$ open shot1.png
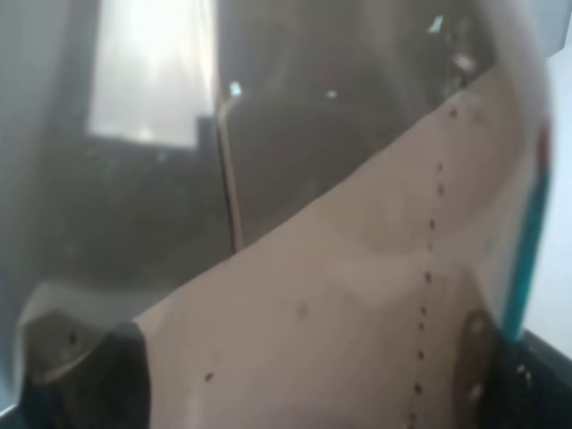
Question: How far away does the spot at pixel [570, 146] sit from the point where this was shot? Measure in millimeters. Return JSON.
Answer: {"answer_mm": 442}

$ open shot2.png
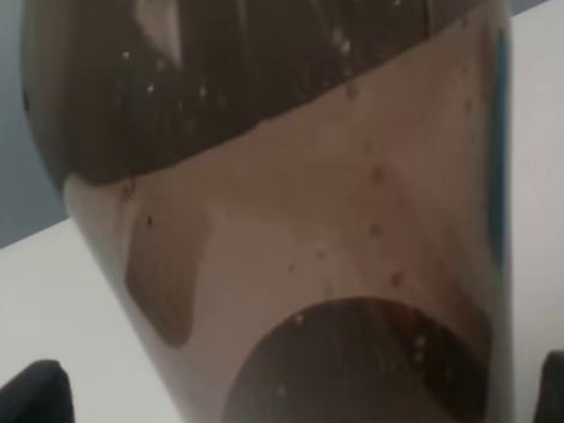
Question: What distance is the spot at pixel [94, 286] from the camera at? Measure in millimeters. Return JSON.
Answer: {"answer_mm": 314}

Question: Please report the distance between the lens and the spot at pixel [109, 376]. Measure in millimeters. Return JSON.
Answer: {"answer_mm": 273}

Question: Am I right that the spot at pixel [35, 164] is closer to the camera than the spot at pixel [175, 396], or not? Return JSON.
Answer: {"answer": false}

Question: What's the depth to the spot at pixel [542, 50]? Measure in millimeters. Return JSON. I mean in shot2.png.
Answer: {"answer_mm": 392}

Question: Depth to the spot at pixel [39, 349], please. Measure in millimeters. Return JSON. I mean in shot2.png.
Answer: {"answer_mm": 291}

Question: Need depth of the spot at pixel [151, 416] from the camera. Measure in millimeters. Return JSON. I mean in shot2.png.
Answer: {"answer_mm": 254}

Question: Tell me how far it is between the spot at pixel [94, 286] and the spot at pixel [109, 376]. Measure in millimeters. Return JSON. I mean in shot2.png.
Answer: {"answer_mm": 54}

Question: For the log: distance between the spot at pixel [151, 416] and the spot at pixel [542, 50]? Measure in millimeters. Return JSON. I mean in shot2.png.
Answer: {"answer_mm": 280}

